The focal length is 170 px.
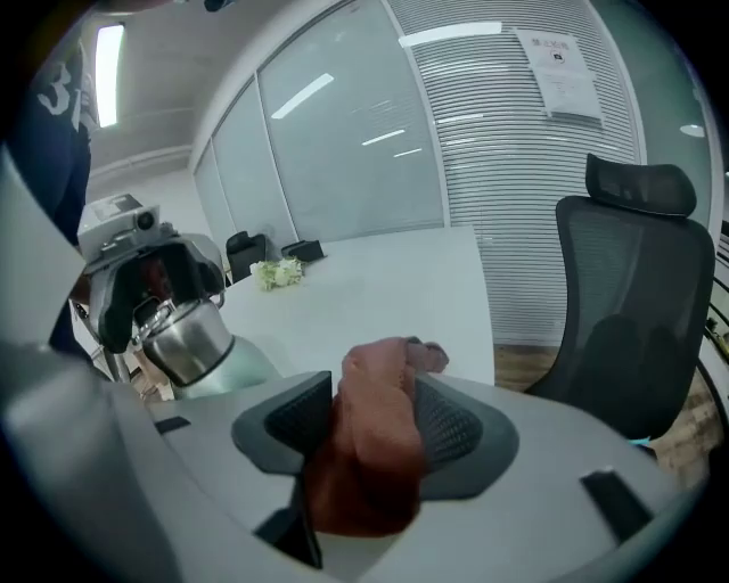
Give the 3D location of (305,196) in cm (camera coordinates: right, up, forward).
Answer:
(-42.5, 66.2, 108.2)

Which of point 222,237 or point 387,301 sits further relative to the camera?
point 222,237

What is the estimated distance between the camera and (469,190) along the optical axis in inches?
26.00

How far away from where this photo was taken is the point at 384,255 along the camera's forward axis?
557mm

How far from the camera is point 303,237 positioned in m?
1.284

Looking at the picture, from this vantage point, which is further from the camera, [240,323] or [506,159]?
[506,159]

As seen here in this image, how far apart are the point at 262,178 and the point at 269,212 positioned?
0.300 metres

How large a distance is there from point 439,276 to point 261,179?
5.314 feet

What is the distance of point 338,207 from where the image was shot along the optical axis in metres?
1.016

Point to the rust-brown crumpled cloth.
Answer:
(368, 457)

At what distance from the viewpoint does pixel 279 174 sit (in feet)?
3.543

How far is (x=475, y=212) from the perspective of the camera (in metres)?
0.696

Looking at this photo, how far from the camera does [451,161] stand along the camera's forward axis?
630mm

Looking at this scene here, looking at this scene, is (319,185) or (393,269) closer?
(393,269)

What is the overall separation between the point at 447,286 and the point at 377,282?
5.86 inches

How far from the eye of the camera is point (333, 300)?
0.355 m

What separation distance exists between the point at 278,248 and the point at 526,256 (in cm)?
184.5

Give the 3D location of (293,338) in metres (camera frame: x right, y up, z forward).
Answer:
(-0.121, -0.079, 0.266)
